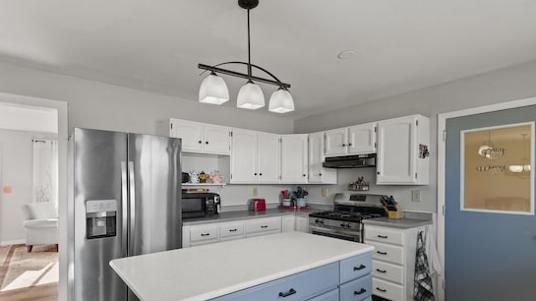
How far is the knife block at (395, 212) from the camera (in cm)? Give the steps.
Edge pixels: (385, 211), (403, 211)
Physical size ≈ 21.7 cm
Size in pixels = 403 - 385 = 18 px
Focal length ≈ 290 px
Distance from the camera = focal length · physical size / size in pixels = 290 · 21.7 / 18 = 349.6 cm
